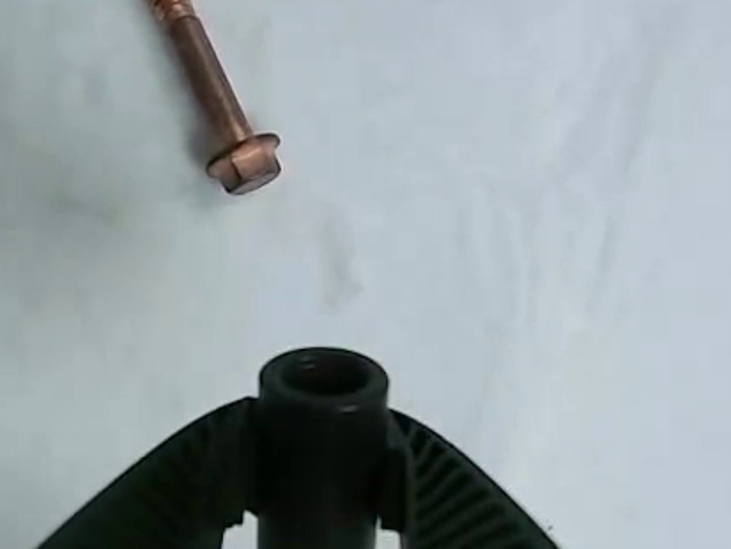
(1) dist the surface at (719,68) to the sleeve at (324,510)?
Solution: 18.7 cm
(2) Which one's nearer, the sleeve at (324,510) or the surface at (34,103)?
Solution: the sleeve at (324,510)
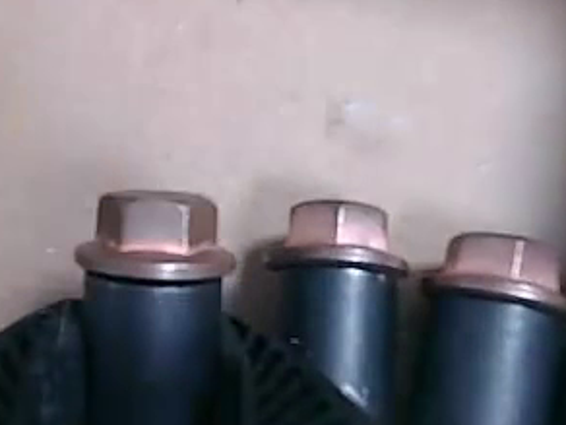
(3) dist the surface at (406,123) to the sleeve at (146,414)?
Solution: 7.0 cm
(4) Which one's nearer, the sleeve at (146,414) or the surface at (406,123)?
Solution: the sleeve at (146,414)
